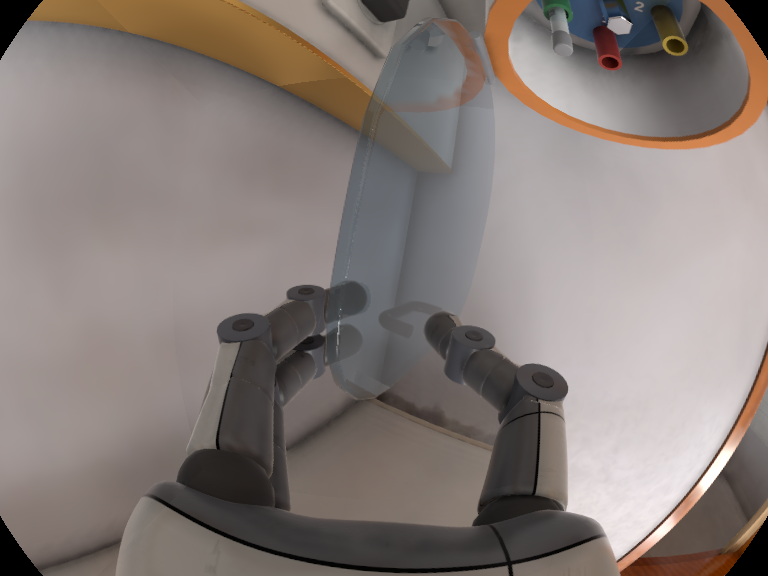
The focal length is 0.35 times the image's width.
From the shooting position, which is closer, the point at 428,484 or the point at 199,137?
the point at 199,137

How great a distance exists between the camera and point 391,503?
0.244m

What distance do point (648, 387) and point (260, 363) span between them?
52.6 cm

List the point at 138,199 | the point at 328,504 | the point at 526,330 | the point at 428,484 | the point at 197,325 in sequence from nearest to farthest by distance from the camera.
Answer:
1. the point at 138,199
2. the point at 197,325
3. the point at 328,504
4. the point at 428,484
5. the point at 526,330

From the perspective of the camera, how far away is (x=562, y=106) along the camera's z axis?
0.206 meters

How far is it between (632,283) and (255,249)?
0.483 m

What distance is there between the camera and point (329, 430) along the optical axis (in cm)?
35.6

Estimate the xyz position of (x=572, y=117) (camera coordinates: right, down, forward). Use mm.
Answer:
(213, -193, 208)

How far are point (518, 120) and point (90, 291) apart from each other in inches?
20.99

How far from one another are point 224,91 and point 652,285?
0.551 m

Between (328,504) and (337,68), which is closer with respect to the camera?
(337,68)

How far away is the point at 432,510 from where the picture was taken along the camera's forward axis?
237 mm

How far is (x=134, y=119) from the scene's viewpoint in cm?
8.8

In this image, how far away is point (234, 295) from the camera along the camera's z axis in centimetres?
19.8

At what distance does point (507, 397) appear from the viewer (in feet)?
0.256

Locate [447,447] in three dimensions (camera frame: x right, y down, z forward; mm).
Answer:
(97, 243, 352)

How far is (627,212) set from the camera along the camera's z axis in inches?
10.68

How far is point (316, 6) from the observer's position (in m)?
0.106

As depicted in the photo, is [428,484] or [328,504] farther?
[428,484]

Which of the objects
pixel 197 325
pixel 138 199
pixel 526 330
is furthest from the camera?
pixel 526 330

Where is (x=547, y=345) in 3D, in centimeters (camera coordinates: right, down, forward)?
(25.2, 8.9, 35.6)

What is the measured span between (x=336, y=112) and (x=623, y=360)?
0.513m

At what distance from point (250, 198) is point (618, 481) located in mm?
722
